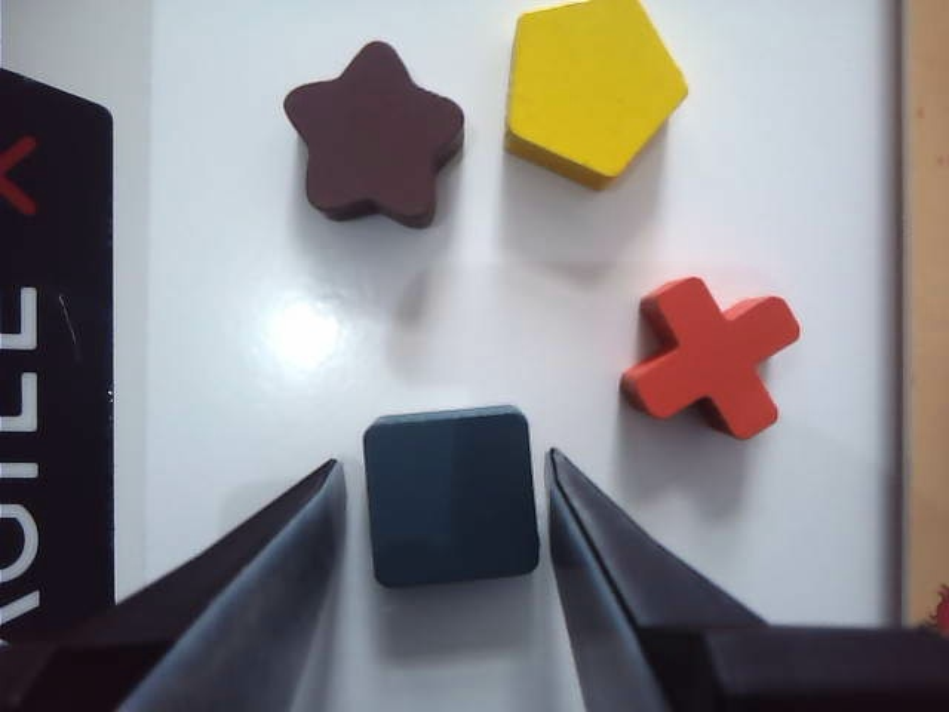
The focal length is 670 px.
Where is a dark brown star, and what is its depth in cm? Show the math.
Location: (380, 134)
Opposite edges: (305, 85), (435, 200)
Span in the image = √((435 − 305)² + (200 − 85)²) = 174 px
True span ≈ 3.4 cm
Depth = focal length × true span ÷ span in the image = 670 × 3.4 ÷ 174 = 13.1 cm
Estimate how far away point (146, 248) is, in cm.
14.7
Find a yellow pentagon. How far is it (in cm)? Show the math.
Location: (598, 82)
Opposite edges: (508, 88), (683, 97)
Span in the image = √((683 − 508)² + (97 − 88)²) = 175 px
True span ≈ 3.5 cm
Depth = focal length × true span ÷ span in the image = 670 × 3.5 ÷ 175 = 13.4 cm
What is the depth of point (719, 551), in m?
0.151
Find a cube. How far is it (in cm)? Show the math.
Location: (450, 481)
Opposite edges: (443, 413), (458, 580)
Span in the image = √((458 − 443)² + (580 − 413)²) = 168 px
True span ≈ 3.2 cm
Depth = focal length × true span ÷ span in the image = 670 × 3.2 ÷ 168 = 12.8 cm
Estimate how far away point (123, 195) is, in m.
0.146
